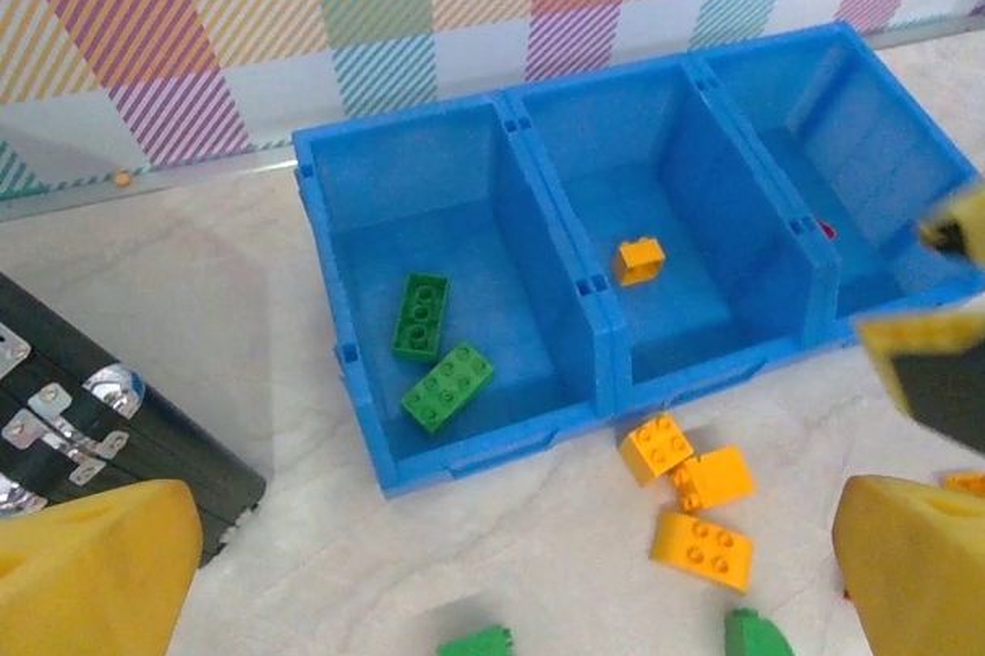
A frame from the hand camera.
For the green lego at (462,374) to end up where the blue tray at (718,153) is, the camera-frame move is 18.9 cm to the right, 16.1 cm up and 2.6 cm forward.
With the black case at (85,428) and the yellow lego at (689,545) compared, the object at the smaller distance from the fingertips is the black case.
